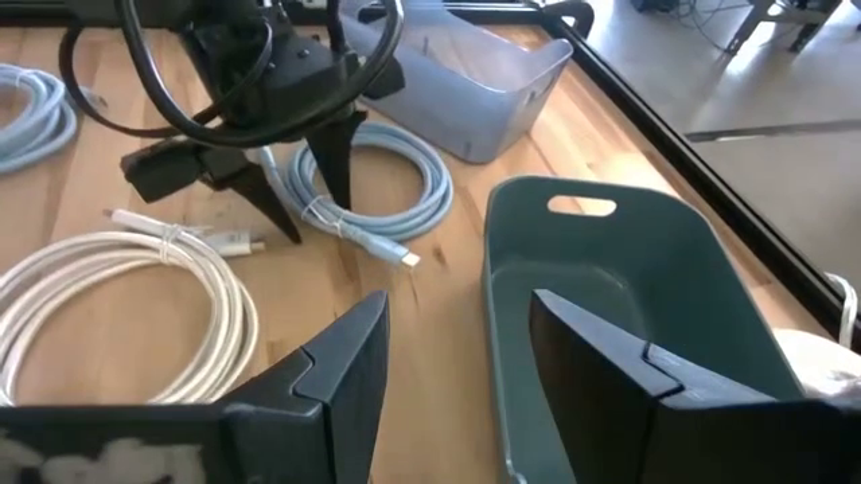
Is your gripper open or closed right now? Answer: My gripper is open, with a wide gap between its two fingers.
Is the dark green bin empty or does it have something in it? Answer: The part of the dark green bin I can see is empty.
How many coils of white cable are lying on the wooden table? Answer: There is one coil of white cable on the table.
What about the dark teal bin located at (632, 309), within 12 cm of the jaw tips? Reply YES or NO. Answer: NO
